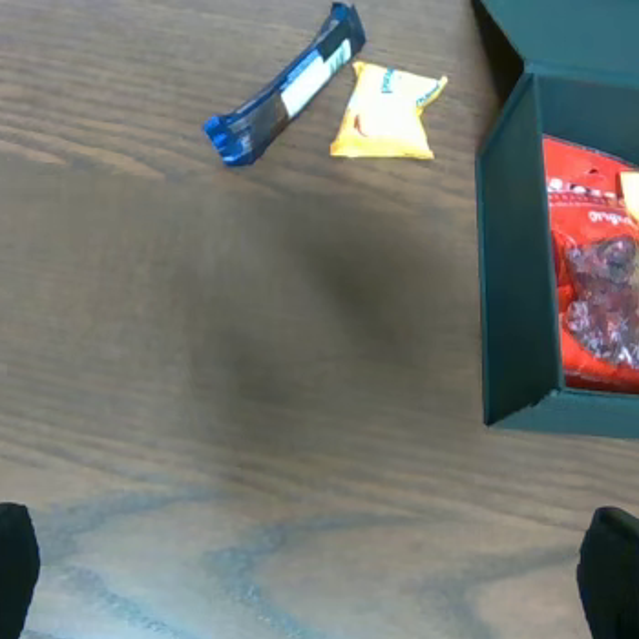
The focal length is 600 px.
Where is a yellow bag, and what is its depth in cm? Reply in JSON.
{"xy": [382, 134], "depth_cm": 36.4}
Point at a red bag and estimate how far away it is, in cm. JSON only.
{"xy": [618, 329], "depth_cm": 31.2}
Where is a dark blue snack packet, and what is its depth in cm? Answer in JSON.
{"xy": [240, 130], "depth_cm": 35.3}
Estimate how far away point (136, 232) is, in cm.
35.2
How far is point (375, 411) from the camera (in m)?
0.33
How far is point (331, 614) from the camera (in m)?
0.29
